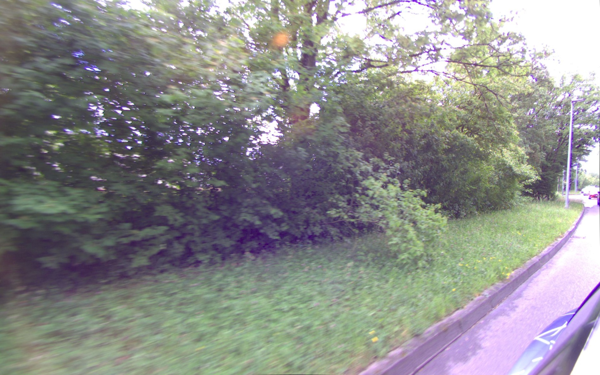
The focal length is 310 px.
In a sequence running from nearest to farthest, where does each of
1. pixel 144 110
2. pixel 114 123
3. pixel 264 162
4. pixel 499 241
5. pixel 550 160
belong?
pixel 144 110
pixel 114 123
pixel 264 162
pixel 499 241
pixel 550 160

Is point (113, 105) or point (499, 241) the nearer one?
point (113, 105)

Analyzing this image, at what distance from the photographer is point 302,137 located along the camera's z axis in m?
5.50

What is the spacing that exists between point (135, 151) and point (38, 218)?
232 cm

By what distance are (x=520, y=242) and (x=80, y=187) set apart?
7736 mm

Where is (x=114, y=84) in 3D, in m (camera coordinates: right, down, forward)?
(-2.11, -1.11, 3.60)

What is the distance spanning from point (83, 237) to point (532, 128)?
26712 millimetres

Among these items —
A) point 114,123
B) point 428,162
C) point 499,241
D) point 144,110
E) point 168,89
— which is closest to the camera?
point 168,89

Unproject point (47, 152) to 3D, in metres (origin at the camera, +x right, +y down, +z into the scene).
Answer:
(-3.45, -0.42, 4.30)

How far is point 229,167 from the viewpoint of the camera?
5744 millimetres

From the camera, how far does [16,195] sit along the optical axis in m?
3.18

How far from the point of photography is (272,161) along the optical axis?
5.50 meters

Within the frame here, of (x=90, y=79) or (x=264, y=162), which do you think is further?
(x=264, y=162)

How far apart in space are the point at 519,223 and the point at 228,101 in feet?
30.1

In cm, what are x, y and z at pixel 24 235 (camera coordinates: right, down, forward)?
(-295, 54, 338)

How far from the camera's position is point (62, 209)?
9.86 ft

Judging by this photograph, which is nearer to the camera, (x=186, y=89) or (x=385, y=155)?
(x=186, y=89)

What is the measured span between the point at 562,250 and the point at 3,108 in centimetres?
1041

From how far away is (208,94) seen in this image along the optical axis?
3.19m

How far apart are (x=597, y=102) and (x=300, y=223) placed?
35039mm

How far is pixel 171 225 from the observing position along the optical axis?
15.6 feet

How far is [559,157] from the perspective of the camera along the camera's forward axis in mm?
26275

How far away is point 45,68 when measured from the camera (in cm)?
295
